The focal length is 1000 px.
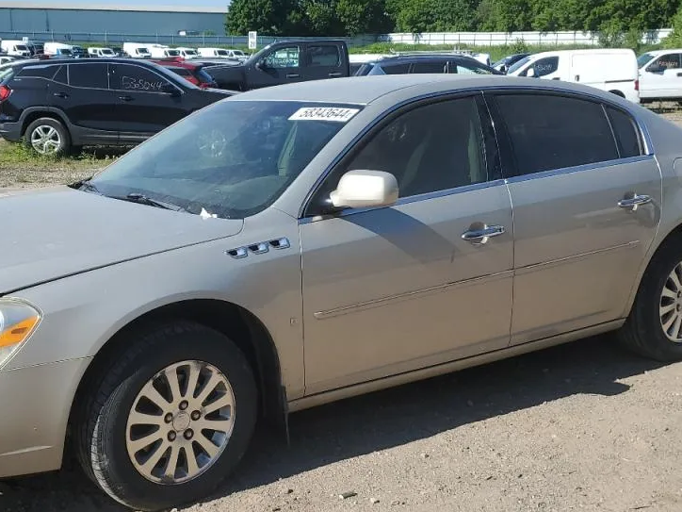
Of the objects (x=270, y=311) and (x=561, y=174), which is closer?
(x=270, y=311)

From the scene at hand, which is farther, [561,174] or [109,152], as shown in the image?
[109,152]

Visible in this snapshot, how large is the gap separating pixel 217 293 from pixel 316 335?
524 mm

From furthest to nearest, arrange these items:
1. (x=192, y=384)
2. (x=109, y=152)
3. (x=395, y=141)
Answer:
(x=109, y=152) → (x=395, y=141) → (x=192, y=384)

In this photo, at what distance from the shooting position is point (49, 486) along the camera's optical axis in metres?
4.00

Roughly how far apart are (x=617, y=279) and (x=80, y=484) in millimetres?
2888

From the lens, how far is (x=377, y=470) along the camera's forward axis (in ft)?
13.8

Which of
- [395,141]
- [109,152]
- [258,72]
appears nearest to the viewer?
[395,141]

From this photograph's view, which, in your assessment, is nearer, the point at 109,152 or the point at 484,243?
the point at 484,243

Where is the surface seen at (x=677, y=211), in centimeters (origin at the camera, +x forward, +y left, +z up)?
(544, -178, 23)

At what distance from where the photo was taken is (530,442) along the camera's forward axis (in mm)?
4552

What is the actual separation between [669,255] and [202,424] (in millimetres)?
2919

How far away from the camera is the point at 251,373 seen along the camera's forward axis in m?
3.97

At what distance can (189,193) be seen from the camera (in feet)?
14.5

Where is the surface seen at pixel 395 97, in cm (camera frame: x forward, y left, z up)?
(464, -25, 73)

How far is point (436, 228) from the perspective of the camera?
446 cm

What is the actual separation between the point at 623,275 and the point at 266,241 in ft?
7.13

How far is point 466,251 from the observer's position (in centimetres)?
456

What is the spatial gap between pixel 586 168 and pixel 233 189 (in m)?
1.90

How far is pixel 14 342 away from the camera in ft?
11.0

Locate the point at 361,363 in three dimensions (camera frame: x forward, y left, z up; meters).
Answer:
(4.30, -0.09, -0.46)

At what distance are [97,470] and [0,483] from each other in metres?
0.70

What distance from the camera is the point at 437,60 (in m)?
22.1
